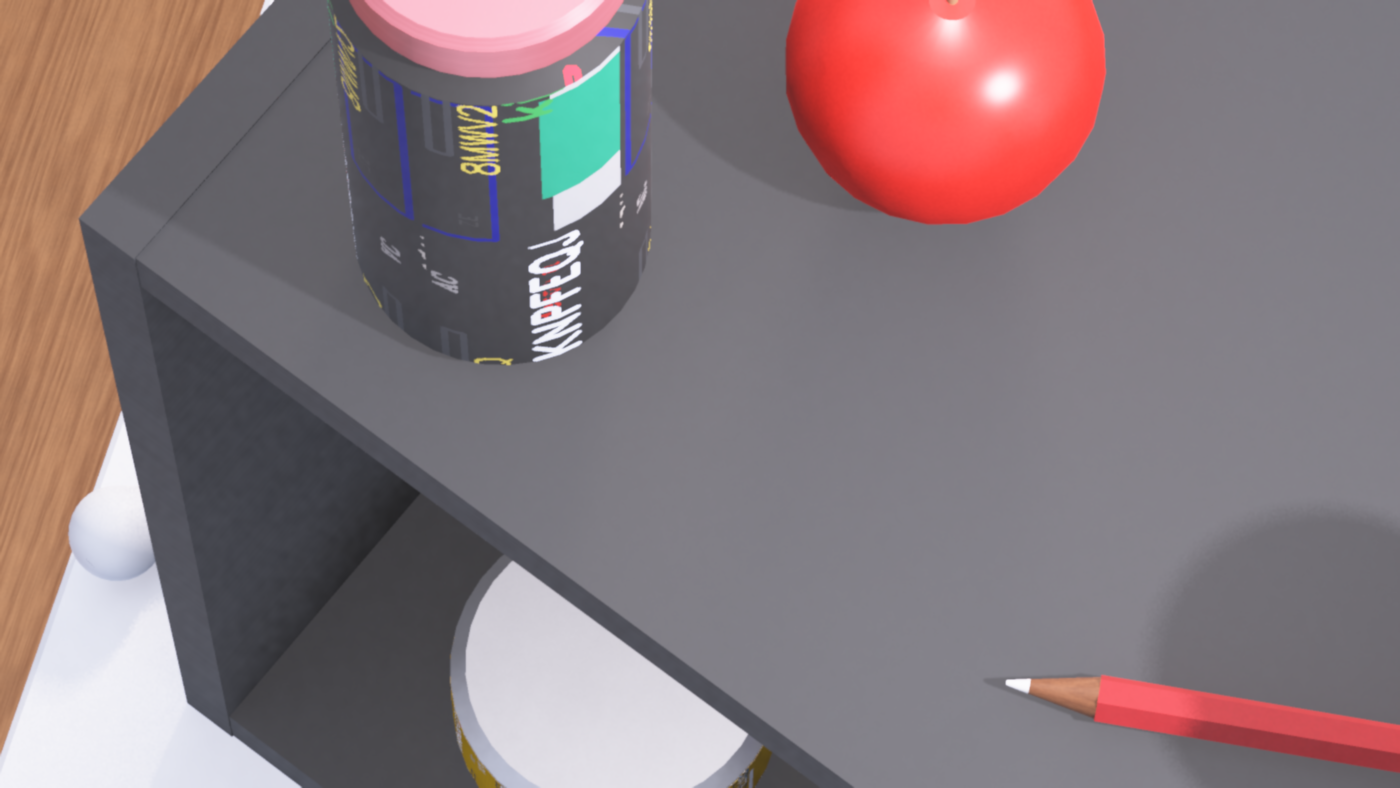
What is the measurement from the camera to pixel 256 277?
120.9cm

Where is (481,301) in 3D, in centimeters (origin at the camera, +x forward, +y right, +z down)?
(116.5, -4.4, -1.9)

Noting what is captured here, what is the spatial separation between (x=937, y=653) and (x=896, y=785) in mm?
30

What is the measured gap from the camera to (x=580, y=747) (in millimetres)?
1447

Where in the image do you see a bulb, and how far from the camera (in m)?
[112,534], 1.496 m

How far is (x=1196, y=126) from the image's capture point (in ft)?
4.02

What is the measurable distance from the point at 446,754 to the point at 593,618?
0.29 metres

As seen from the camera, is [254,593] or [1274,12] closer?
[1274,12]

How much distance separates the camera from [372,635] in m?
1.50

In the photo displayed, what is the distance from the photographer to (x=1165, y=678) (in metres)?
1.18

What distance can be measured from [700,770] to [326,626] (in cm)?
11.5

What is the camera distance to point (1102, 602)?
3.883ft

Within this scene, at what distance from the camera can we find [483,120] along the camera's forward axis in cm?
108.4

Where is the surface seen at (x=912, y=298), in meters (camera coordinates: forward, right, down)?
(1.209, 0.045, -0.020)

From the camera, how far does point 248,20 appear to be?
8.268 ft

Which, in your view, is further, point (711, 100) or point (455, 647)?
point (455, 647)

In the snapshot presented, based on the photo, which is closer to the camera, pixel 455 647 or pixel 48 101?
pixel 455 647

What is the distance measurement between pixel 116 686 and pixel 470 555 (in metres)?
0.10
